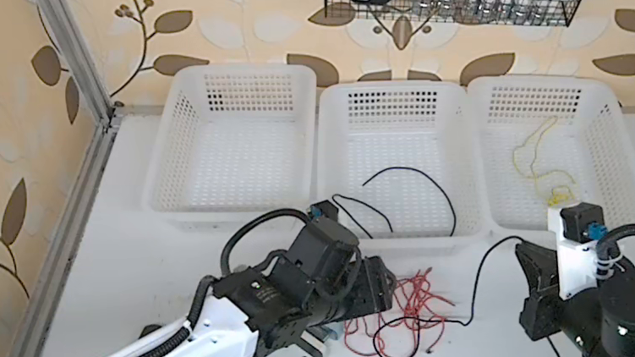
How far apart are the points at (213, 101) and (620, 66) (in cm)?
77.6
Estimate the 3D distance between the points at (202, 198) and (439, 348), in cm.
48.9
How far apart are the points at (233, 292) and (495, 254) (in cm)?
32.5
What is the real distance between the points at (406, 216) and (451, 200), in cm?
8.5
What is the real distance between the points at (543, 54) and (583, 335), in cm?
69.9
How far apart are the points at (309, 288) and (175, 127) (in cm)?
58.3
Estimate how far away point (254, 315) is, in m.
0.576
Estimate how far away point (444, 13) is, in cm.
89.1
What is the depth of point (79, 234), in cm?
107.2
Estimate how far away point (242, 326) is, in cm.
56.0
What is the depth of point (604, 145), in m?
1.092
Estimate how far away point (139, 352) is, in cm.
50.7
